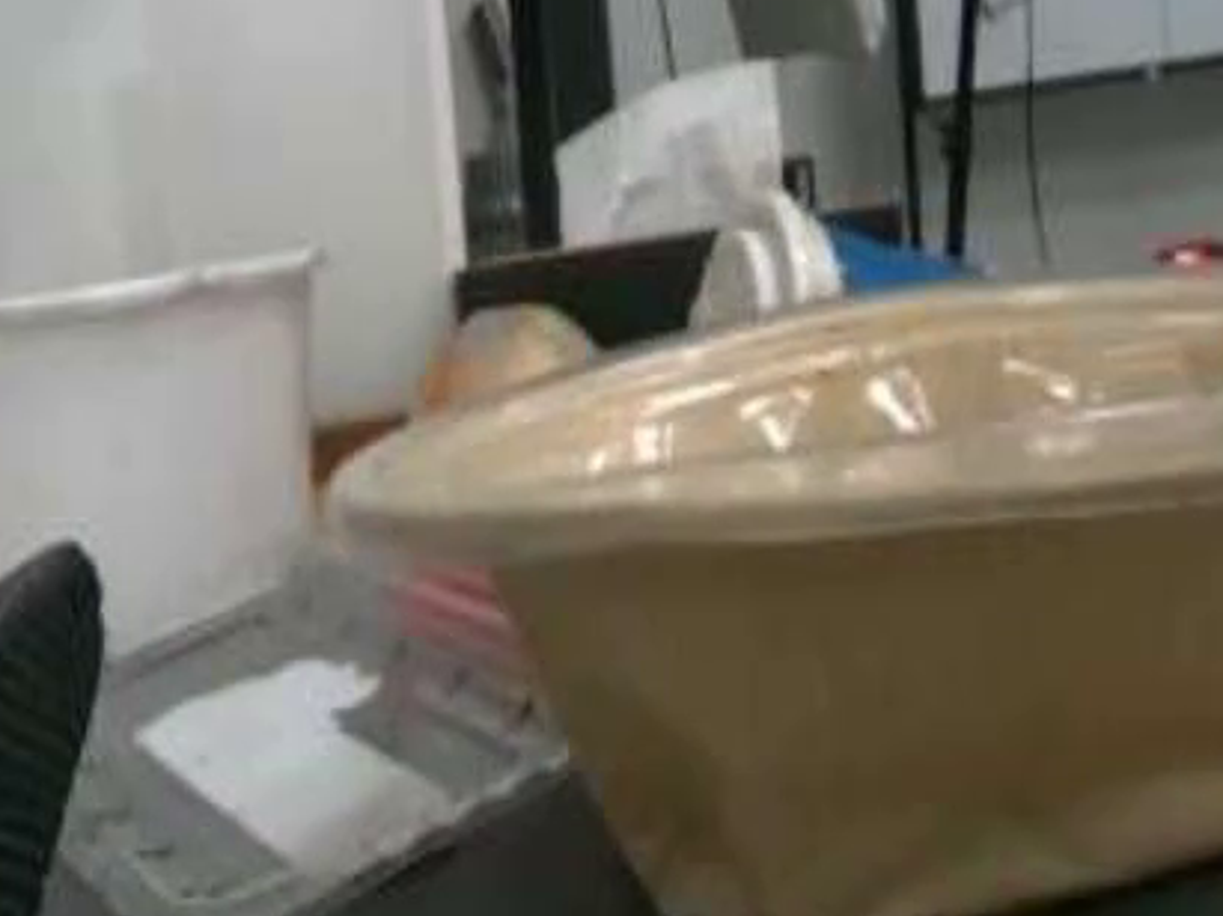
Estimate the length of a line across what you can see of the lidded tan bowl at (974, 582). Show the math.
Physical span: about 11.2 cm
Opposite edges: (907, 293), (1049, 898)
Apparent span = sqrt((1049 - 907)^2 + (898 - 293)^2) = 621 px
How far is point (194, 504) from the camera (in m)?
0.470
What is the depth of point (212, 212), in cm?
78.9
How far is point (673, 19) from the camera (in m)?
2.843
